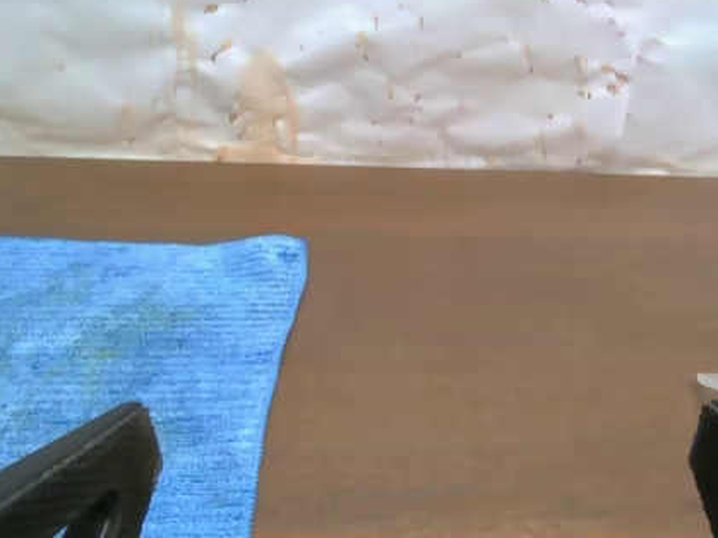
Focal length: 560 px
Right or left: which way to slide the gripper toward the cloth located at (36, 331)?
Answer: Left.
Give me the range from the camera to the cloth. Roughly is fine. Don't use digits.
Answer: Fourteen inches.
